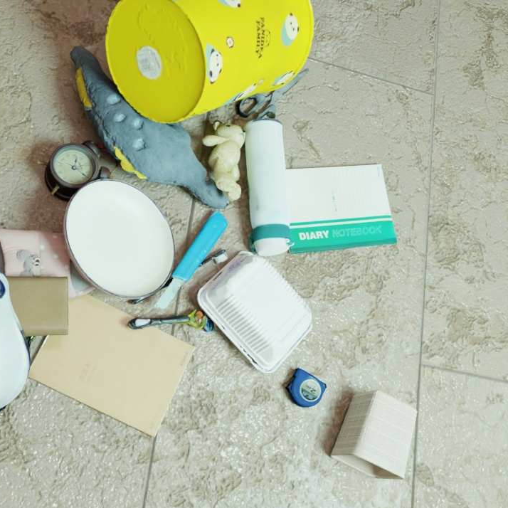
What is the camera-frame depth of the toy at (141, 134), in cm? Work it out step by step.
Edges: (76, 80), (228, 204)
Real span across the view ≈ 31.0 cm
Apparent span = √((228 - 76)² + (204 - 80)²) = 196 px
Focal length ≈ 650 px
Depth = focal length · real span / apparent span = 650 · 31.0 / 196 = 102.8 cm
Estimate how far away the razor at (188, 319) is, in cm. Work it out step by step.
Edges: (128, 321), (214, 324)
Real span across the view ≈ 13.1 cm
Apparent span = √((214 - 128)² + (324 - 321)²) = 86 px
Depth = focal length · real span / apparent span = 650 · 13.1 / 86 = 99.0 cm
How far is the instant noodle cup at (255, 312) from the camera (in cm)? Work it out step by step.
Edges: (219, 270), (293, 350)
Real span across the view ≈ 17.1 cm
Apparent span = √((293 - 219)² + (350 - 270)²) = 109 px
Depth = focal length · real span / apparent span = 650 · 17.1 / 109 = 102.0 cm
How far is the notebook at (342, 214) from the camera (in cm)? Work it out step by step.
Edges: (289, 207), (389, 207)
Real span across the view ≈ 17.5 cm
Apparent span = 389 - 289 = 100 px
Depth = focal length · real span / apparent span = 650 · 17.5 / 100 = 113.8 cm
